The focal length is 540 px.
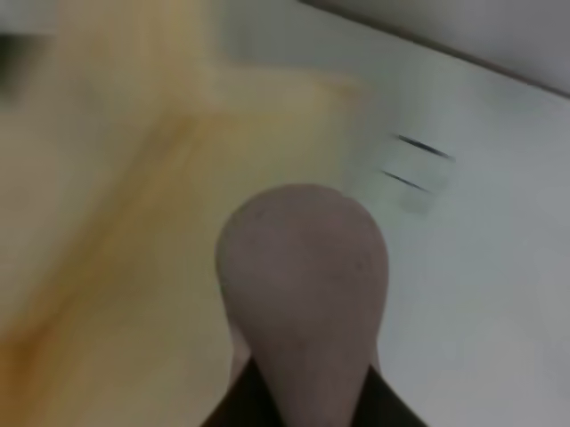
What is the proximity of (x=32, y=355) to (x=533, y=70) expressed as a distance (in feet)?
1.392

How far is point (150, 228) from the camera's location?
428 millimetres

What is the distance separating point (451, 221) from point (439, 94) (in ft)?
0.320

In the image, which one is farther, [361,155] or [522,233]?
[361,155]

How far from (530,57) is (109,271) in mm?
350

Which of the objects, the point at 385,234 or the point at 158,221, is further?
the point at 158,221

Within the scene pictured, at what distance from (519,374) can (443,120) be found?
0.580 feet

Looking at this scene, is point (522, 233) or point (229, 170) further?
point (229, 170)

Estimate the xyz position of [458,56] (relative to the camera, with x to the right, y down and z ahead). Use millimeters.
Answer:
(127, -117, 405)

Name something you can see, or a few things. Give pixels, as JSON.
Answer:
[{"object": "peach", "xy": [303, 267]}]

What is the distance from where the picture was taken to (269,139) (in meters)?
0.425

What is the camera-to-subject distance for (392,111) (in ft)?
1.322

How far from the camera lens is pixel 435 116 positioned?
393 mm

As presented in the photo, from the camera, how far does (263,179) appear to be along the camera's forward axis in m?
0.415

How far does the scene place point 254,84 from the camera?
1.456 feet

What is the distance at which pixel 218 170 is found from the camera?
0.428m

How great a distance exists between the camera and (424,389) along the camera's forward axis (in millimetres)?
335

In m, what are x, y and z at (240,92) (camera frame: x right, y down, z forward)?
(-0.038, -0.100, 0.445)
